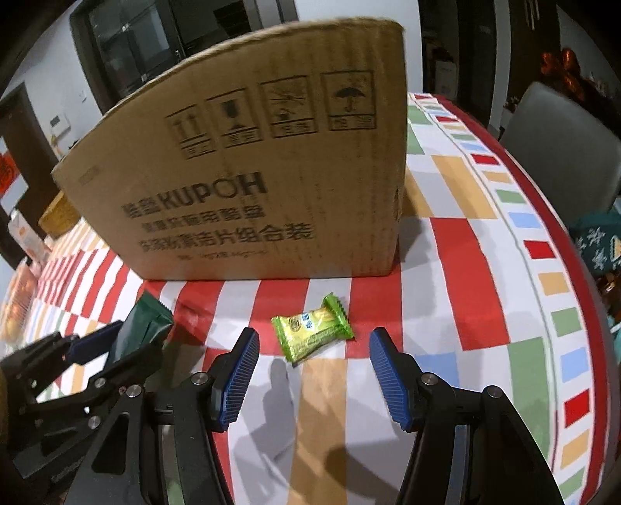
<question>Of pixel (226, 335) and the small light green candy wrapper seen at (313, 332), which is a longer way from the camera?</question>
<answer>pixel (226, 335)</answer>
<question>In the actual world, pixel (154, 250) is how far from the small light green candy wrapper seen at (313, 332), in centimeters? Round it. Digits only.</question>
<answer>13</answer>
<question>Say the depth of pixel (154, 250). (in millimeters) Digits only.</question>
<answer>152</answer>
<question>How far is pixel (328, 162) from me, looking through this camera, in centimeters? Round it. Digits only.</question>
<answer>9</answer>
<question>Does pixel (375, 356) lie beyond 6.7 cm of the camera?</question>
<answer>Yes</answer>
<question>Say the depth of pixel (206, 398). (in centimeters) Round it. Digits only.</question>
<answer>7</answer>
